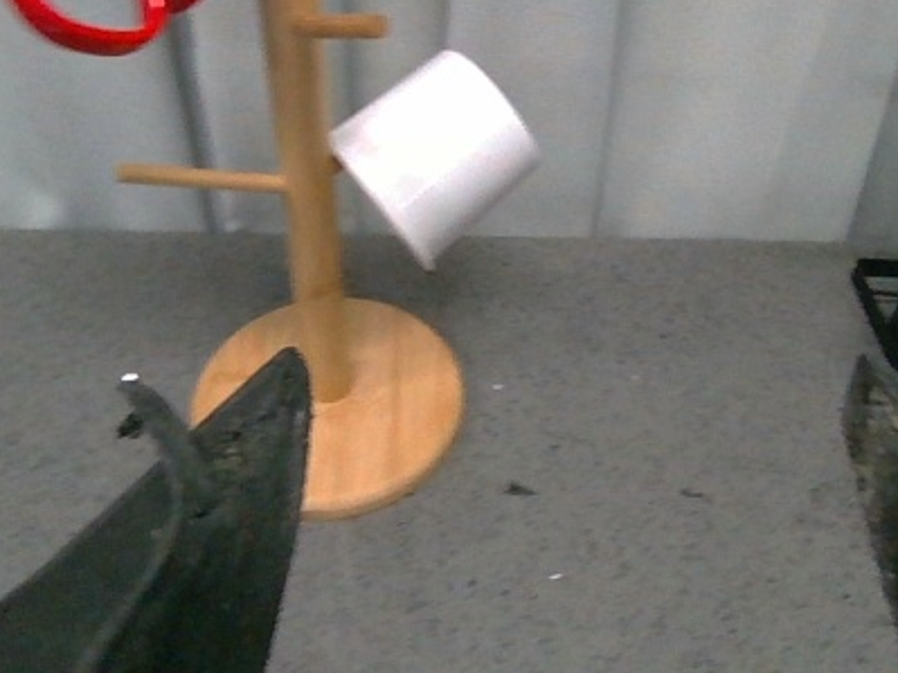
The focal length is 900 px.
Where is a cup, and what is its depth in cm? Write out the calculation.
Position in the image: (437, 147)
Edge pixels: (377, 204), (508, 101)
Size in the image = √((508 - 377)² + (204 - 101)²) = 167 px
Actual size ≈ 6.7 cm
Depth = focal length × actual size / size in the image = 900 × 6.7 / 167 = 36.1 cm
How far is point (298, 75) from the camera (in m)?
0.32
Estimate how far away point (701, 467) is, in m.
0.43
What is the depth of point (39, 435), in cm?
42.4
